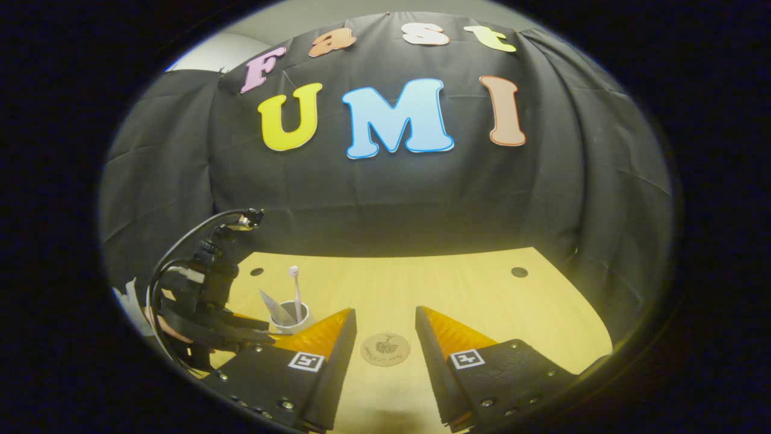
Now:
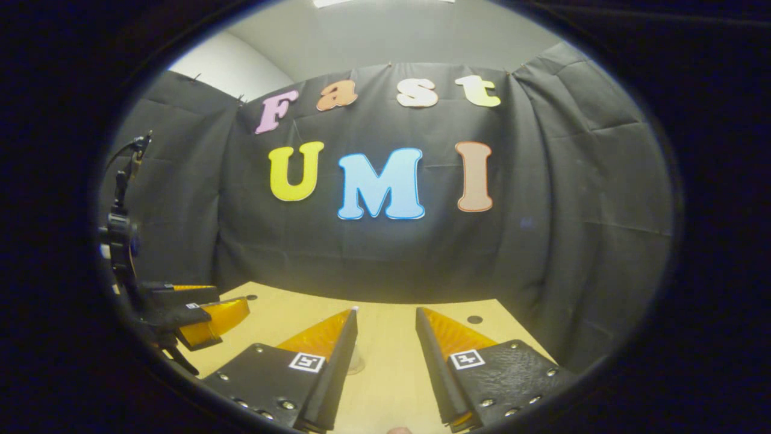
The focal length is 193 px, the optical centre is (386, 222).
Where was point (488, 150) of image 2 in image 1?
[513, 87]
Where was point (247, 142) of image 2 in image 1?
[232, 103]
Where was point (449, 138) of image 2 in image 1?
[469, 71]
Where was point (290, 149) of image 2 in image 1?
[282, 97]
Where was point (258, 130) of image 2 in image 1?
[243, 89]
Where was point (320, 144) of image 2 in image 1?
[318, 85]
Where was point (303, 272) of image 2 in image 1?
[314, 229]
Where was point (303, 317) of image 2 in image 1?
[318, 286]
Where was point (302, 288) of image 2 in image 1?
[314, 248]
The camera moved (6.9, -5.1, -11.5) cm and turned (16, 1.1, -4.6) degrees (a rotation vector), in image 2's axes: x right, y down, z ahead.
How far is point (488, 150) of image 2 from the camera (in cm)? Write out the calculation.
Same point in image 1: (513, 87)
Lens distortion: too large to triangulate
Depth ≈ 65.5 cm
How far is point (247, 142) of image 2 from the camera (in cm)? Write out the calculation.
Same point in image 1: (232, 103)
Lens distortion: too large to triangulate
Depth ≈ 80.3 cm
